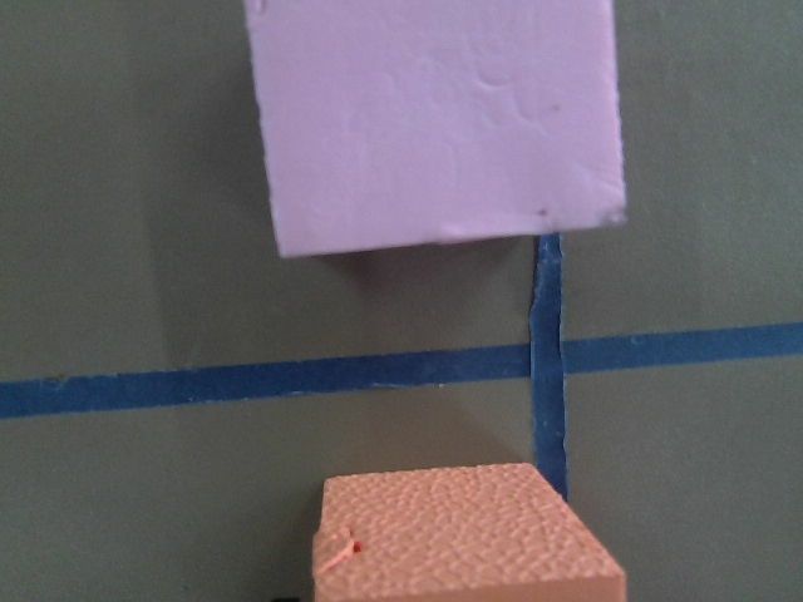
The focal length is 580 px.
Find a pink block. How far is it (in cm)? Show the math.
Pixel: (424, 119)
Edges: (263, 128), (616, 106)
Apparent size = sqrt((616 - 263)^2 + (128 - 106)^2) = 354 px
Physical size: about 6.1 cm
Distance = focal length * physical size / apparent size = 580 * 6.1 / 354 = 10.0 cm
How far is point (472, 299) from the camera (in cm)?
16.3
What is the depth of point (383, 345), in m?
0.162
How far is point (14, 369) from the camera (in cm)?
15.4
